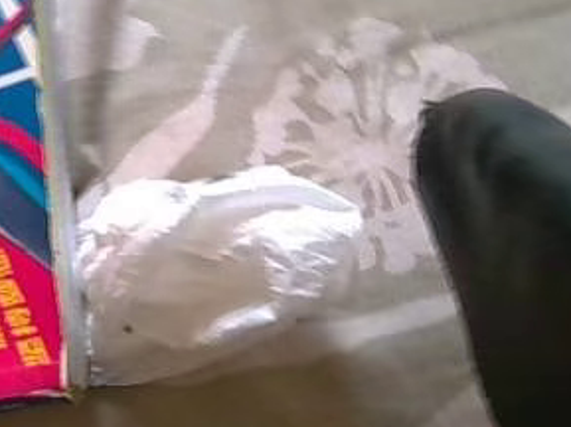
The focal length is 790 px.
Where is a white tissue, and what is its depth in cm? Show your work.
Position in the image: (194, 269)
Edges: (86, 288), (354, 253)
Apparent size = √((354 - 86)² + (288 - 253)²) = 270 px
Actual size ≈ 5.6 cm
Distance from the camera = focal length · actual size / apparent size = 790 · 5.6 / 270 = 16.4 cm
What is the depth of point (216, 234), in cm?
16.2
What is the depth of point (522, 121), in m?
0.081
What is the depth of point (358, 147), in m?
0.171
